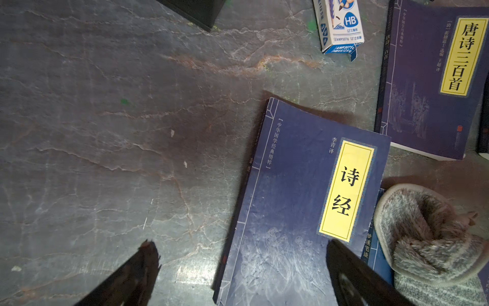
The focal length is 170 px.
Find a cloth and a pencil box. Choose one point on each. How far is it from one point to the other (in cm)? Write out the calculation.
Cloth: pixel (428, 239), depth ≈ 19.7 cm
Pencil box: pixel (341, 23), depth ≈ 19.5 cm
Offset in the image plane ≈ 25.1 cm
Depth offset = 19.7 − 19.5 = 0.2 cm
Distance = √(offset in the image plane² + depth offset²) = √(25.1² + 0.2²) = 25.1 cm
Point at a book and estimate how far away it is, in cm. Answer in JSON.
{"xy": [290, 212], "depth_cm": 17.6}
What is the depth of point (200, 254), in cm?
16.0
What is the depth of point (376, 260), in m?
0.207
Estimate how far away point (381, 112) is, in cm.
21.8
